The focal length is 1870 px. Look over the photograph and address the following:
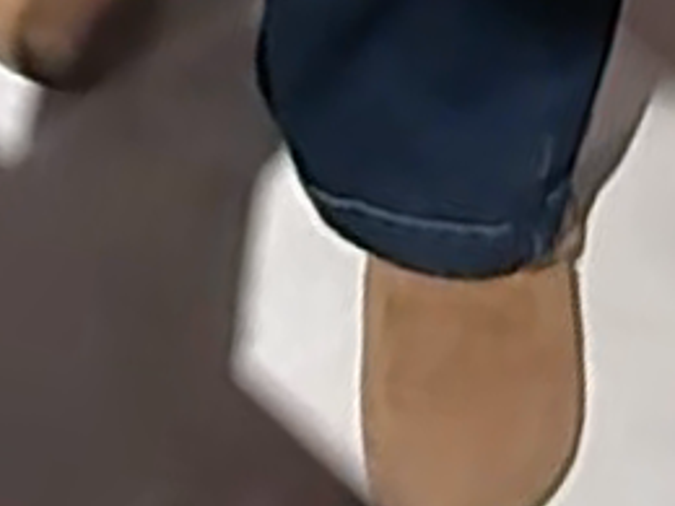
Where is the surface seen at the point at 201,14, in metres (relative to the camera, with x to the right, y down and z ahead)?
(-0.072, -0.126, 0.994)

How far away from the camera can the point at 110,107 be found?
98.7 cm

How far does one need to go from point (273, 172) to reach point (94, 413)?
5.83 inches

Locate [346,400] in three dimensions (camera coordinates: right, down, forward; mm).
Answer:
(5, 71, 908)

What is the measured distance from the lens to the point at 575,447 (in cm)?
89.1

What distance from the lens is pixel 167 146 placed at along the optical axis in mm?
973

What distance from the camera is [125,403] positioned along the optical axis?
0.92m

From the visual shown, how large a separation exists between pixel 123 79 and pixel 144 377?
0.541 ft

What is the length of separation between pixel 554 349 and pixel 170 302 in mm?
193

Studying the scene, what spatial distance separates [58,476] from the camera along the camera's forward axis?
910mm

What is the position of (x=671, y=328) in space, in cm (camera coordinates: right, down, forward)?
(16.4, 3.7, 91.2)

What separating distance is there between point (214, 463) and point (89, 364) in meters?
0.08

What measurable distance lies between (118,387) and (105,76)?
174mm

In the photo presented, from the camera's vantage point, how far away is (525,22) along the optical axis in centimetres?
77.3

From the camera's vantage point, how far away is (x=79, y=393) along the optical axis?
3.042ft

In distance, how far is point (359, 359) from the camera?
2.985 ft

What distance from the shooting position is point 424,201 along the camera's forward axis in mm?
823

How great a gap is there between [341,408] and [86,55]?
235 millimetres
